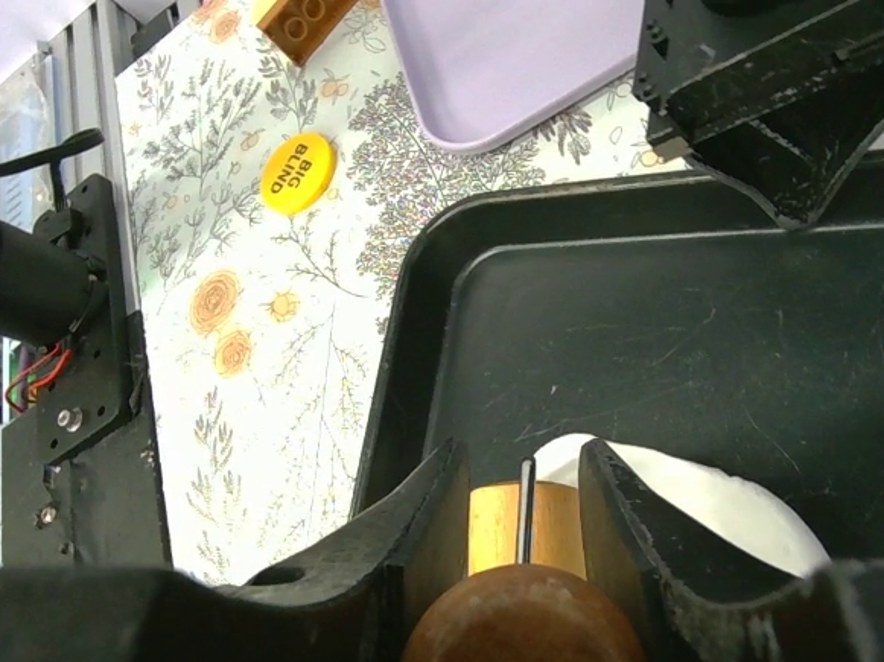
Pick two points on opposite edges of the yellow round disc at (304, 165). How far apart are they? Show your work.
Actual size ≈ 4.9 cm
Endpoints: (267, 203), (327, 143)
Size in pixels = √((327 - 267)² + (203 - 143)²) = 85 px
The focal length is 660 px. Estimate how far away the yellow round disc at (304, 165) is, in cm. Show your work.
Depth = focal length × actual size / size in pixels = 660 × 4.9 / 85 = 38.0 cm
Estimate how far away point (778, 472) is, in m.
0.225
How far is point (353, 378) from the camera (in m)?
0.315
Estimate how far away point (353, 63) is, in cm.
38.6
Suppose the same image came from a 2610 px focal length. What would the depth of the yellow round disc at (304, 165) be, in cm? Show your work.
Depth = focal length × actual size / size in pixels = 2610 × 4.9 / 85 = 150.5 cm
